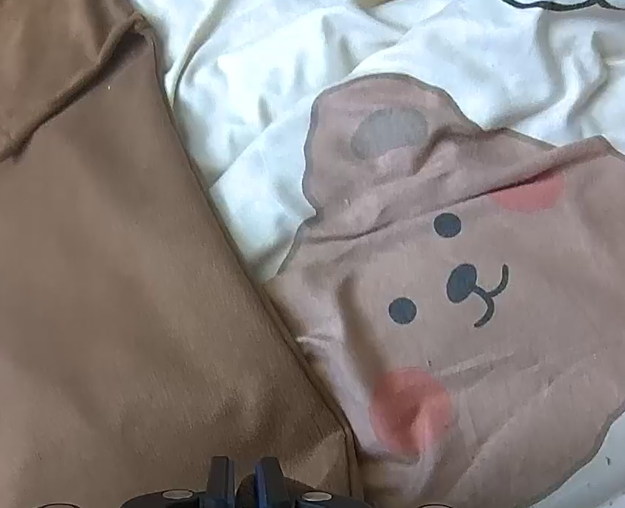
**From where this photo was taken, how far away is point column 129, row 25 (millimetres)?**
around 319 millimetres

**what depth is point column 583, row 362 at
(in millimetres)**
around 213 millimetres

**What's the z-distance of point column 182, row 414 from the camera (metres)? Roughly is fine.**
around 0.24 metres

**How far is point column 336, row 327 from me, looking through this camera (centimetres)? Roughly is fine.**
around 23 centimetres

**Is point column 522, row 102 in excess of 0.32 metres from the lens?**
no

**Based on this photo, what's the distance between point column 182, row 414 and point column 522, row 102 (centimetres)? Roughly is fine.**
around 21 centimetres

